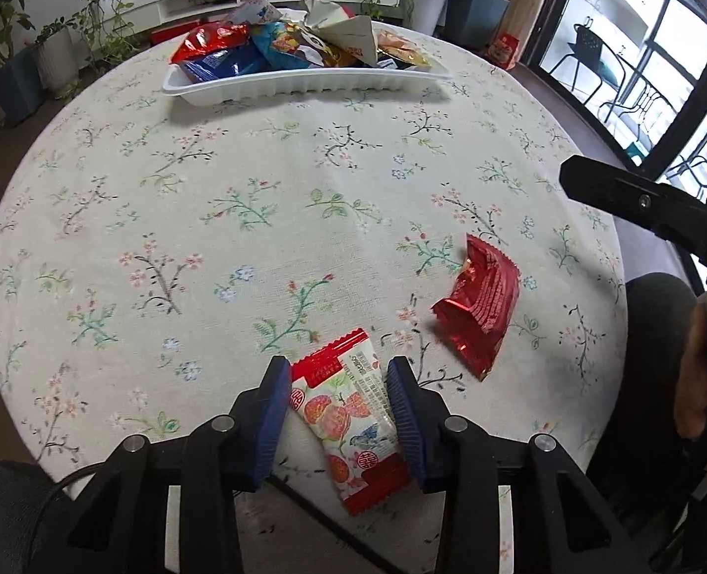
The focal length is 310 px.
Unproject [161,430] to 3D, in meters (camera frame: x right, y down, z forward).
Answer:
(-0.086, 0.066, 0.108)

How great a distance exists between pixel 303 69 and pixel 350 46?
63 millimetres

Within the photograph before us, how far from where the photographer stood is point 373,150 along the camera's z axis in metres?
0.208

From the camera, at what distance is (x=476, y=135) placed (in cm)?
24.3

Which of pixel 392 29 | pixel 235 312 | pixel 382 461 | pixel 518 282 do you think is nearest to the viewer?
pixel 382 461

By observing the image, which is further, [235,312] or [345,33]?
[345,33]

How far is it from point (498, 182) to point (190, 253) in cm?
22.5

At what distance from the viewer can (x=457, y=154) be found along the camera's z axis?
223 mm

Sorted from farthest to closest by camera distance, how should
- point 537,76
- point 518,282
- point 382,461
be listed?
point 537,76, point 518,282, point 382,461

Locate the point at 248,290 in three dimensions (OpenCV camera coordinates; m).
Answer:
(-0.052, 0.002, 0.146)

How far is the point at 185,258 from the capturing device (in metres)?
0.149

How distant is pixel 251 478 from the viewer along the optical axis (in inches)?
2.42

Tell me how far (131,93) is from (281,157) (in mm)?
241

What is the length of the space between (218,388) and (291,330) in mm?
44

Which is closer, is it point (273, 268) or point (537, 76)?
point (273, 268)

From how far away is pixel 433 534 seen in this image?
0.097 m

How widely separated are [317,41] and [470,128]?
164 mm

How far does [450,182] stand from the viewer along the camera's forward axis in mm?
204

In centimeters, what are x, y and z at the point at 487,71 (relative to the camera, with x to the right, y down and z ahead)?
(20.8, -32.4, 34.6)

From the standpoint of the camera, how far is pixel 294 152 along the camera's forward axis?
195 millimetres

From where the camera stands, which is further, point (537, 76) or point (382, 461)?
point (537, 76)

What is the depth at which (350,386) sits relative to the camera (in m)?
0.112

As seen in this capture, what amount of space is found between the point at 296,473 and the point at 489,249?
5.86 inches
